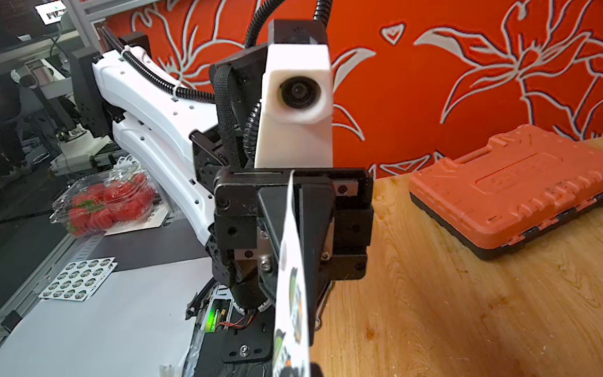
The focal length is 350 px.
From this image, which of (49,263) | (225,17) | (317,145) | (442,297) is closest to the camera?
(317,145)

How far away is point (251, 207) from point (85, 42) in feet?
2.070

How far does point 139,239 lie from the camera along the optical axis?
0.764 m

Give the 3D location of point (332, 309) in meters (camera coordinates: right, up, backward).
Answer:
(0.044, -0.161, -0.496)

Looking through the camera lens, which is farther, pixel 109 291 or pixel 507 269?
pixel 109 291

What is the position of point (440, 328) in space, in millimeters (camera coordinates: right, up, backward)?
(174, -163, -435)

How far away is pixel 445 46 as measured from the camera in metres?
0.656

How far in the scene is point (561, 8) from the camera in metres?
0.615

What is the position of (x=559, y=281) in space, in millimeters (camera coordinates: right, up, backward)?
(335, -113, -449)

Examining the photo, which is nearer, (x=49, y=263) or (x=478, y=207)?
(x=478, y=207)

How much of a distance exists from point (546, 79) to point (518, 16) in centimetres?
13.7

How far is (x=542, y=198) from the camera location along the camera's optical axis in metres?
0.492

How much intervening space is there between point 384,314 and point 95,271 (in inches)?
22.84

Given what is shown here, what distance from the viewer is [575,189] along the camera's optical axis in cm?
49.6

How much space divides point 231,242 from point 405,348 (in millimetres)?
298

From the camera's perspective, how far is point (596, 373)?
356 mm

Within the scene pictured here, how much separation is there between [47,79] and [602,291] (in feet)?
3.566

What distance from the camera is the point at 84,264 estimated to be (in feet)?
2.405

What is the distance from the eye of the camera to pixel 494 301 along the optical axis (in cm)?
44.7

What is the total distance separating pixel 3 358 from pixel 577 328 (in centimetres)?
83.1

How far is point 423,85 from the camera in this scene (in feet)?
2.277

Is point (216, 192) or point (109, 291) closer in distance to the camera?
point (216, 192)

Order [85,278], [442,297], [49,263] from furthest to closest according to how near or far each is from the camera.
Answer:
[49,263] → [85,278] → [442,297]
